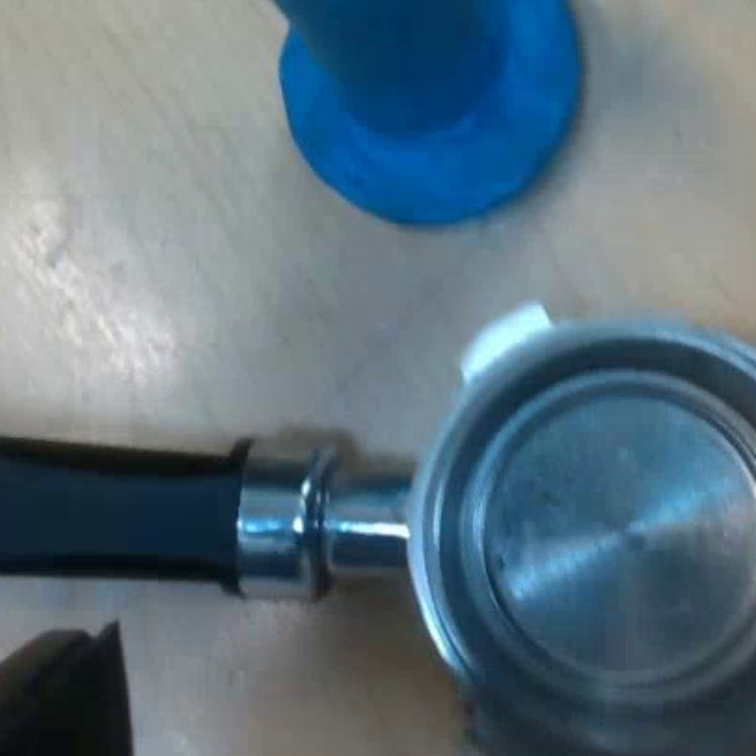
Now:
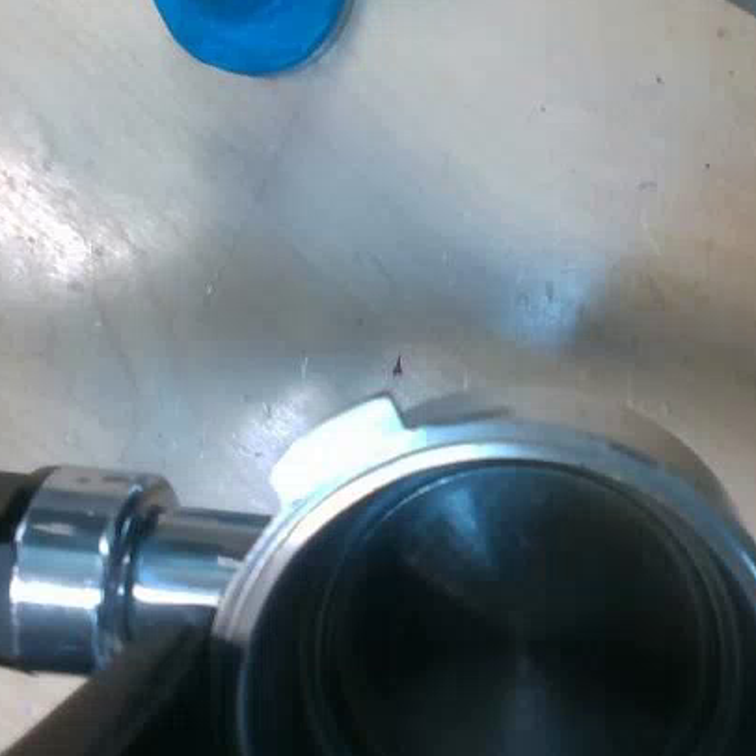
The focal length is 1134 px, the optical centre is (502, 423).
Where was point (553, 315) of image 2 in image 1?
hidden
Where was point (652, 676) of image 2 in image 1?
moved
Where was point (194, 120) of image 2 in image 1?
[284, 253]
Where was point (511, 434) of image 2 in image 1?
moved
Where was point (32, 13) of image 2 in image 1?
[103, 42]
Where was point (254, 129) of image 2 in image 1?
[366, 291]
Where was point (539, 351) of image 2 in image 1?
hidden
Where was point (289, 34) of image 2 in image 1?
[466, 178]
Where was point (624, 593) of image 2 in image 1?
moved
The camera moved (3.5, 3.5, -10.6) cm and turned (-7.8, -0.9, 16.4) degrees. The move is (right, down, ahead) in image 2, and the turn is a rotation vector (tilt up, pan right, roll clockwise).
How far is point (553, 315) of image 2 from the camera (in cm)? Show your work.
Same point in image 1: hidden, so can't triangulate
Estimated depth ≈ 29.8 cm
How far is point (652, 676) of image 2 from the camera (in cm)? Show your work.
Same point in image 1: it moved, so can't triangulate
Estimated depth ≈ 12.5 cm
